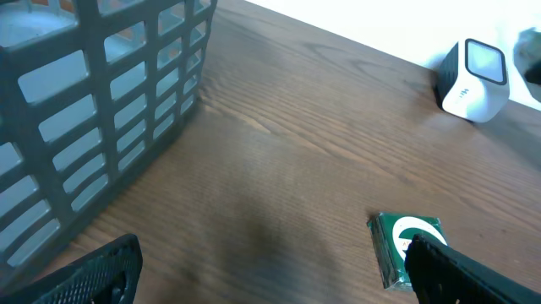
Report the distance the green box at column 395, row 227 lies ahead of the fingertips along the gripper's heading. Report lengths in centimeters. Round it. 12 centimeters.
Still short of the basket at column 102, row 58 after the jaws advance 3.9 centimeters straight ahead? Yes.
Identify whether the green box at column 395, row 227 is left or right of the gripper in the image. Right.
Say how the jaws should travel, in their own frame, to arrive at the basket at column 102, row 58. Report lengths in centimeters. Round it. Left: 7 centimeters / up: 6 centimeters / forward: 5 centimeters.
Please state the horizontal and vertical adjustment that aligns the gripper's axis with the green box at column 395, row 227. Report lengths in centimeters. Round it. Right: 11 centimeters / down: 10 centimeters.
